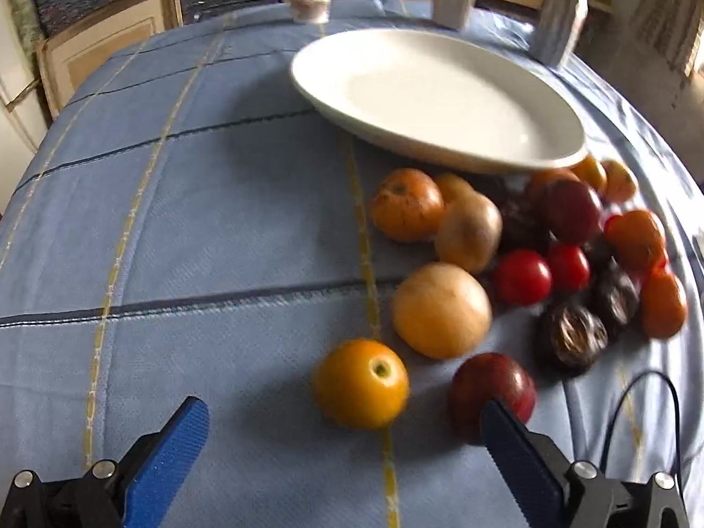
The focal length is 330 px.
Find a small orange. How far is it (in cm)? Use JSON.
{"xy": [361, 386], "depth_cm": 11.6}
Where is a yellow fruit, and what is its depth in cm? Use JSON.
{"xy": [442, 309], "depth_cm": 13.4}
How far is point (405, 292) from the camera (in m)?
0.144
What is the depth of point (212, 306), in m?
0.164
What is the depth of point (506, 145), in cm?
21.4
